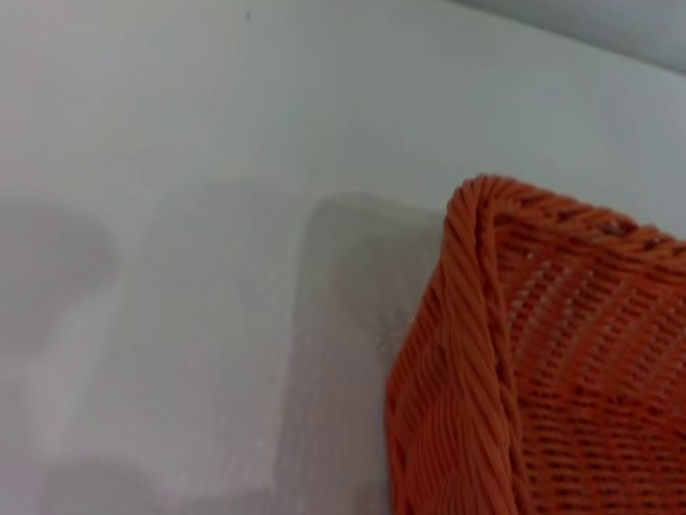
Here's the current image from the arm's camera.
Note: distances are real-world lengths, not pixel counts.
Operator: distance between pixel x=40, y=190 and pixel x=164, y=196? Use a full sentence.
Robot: The distance of pixel x=40, y=190 from pixel x=164, y=196 is about 4.5 cm.
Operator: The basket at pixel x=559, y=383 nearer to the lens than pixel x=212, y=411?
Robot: nope
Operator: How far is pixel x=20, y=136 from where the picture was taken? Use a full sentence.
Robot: The camera sees pixel x=20, y=136 at a depth of 27.3 cm.
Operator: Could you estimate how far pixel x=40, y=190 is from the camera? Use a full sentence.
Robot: The image puts pixel x=40, y=190 at a depth of 26.9 cm.
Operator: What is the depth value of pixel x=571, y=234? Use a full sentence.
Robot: Pixel x=571, y=234 is at a depth of 28.7 cm.
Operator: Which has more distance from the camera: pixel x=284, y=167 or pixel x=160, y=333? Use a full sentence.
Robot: Out of pixel x=160, y=333 and pixel x=284, y=167, the one further from the camera is pixel x=284, y=167.
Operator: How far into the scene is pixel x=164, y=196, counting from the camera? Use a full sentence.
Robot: Pixel x=164, y=196 is at a depth of 29.4 cm.
